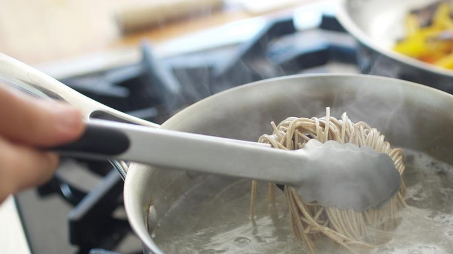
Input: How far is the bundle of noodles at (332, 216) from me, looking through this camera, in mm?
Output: Around 542 mm.
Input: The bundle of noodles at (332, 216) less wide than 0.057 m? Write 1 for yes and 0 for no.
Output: 0
